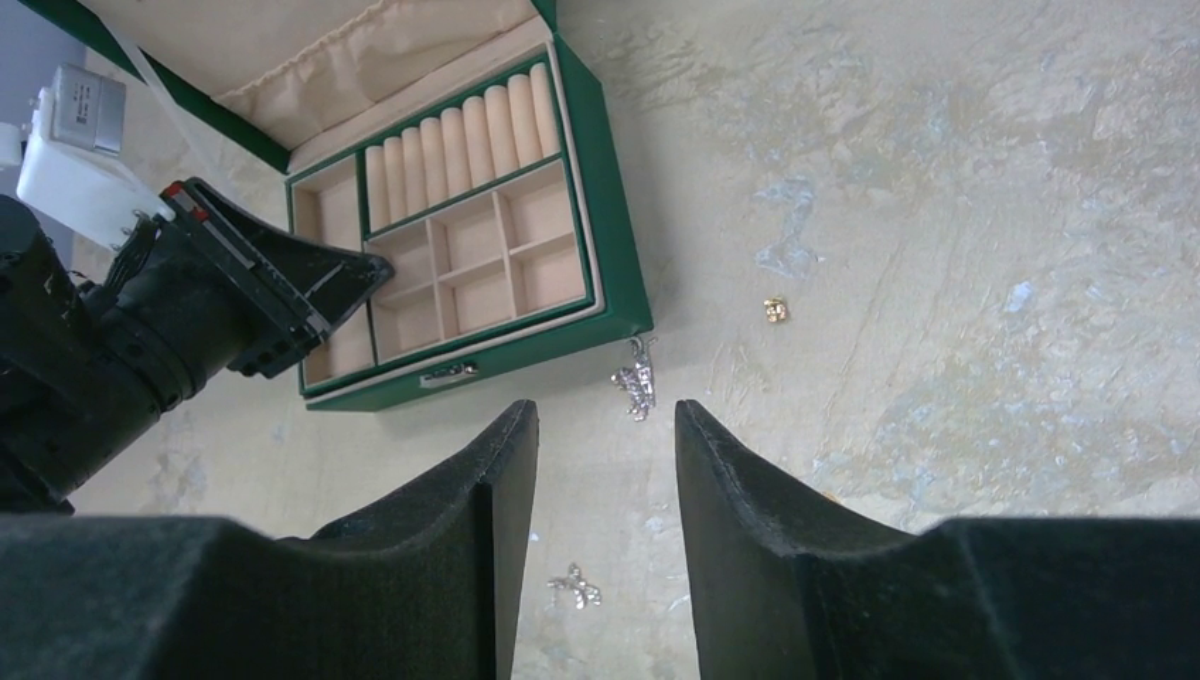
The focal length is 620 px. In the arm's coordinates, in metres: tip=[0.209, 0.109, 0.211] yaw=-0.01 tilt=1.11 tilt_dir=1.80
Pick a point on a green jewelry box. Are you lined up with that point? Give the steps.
Green jewelry box: pixel (514, 291)
Where the gripper would land, going straight down: (771, 433)
Gap right in the image ≈ -0.129 m
Gap up in the image ≈ 0.079 m
Image right, in the arm's axes = (cos(yaw), sin(yaw)) = (cos(-0.01), sin(-0.01)) = (1.000, -0.010)
Image up, in the arm's axes = (-sin(yaw), cos(yaw)) = (0.010, 1.000)
Move = gap right * image right + gap up * image up = -0.129 * (1.000, -0.010) + 0.079 * (0.010, 1.000) = (-0.128, 0.080) m
Target = tip + move = (0.209, 0.109) + (-0.128, 0.080) = (0.081, 0.189) m
Distance to move = sqrt((-0.128)^2 + 0.080^2) = 0.151 m
Lined up (within 0.02 m)? 0.151 >= 0.02, so no
